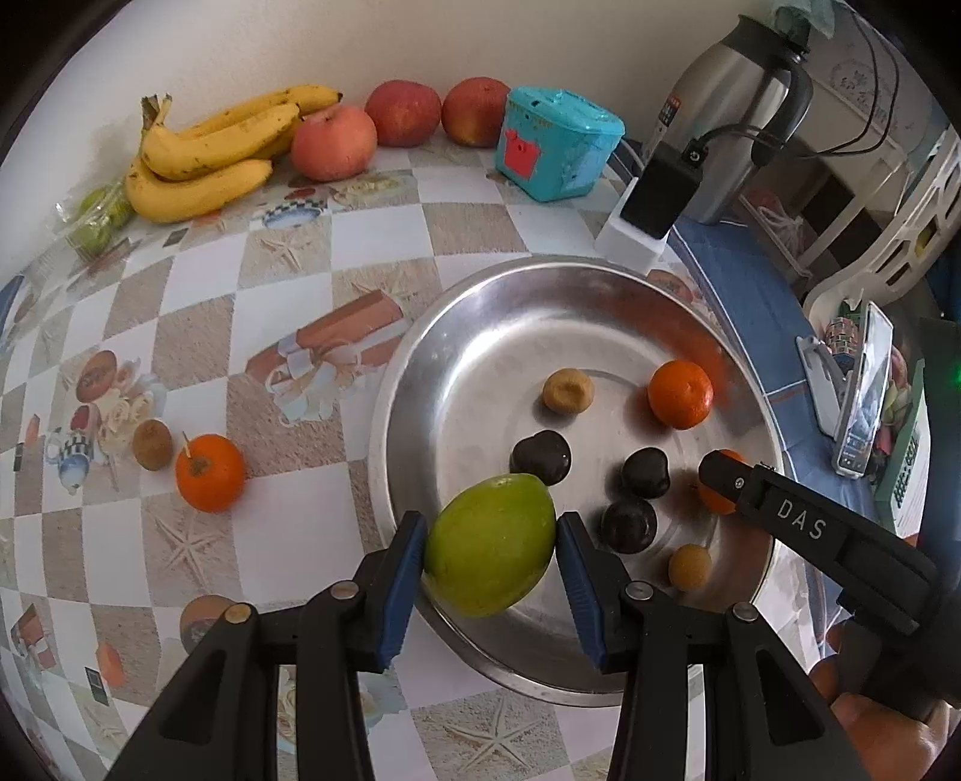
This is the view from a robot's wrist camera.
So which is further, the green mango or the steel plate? The steel plate.
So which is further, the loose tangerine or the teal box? The teal box.
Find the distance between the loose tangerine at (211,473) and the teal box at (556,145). About 0.295 m.
